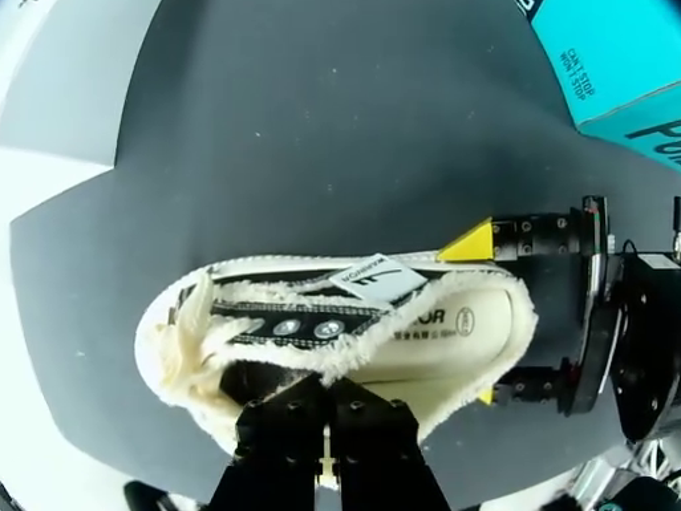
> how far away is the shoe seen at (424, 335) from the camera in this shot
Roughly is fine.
around 15 centimetres
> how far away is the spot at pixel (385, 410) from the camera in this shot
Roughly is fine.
around 8 centimetres
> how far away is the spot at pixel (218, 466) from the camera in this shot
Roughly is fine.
around 20 centimetres
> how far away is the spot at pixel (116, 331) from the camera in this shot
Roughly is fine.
around 20 centimetres
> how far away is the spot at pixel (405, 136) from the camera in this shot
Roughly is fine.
around 17 centimetres
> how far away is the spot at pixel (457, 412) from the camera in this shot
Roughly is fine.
around 18 centimetres
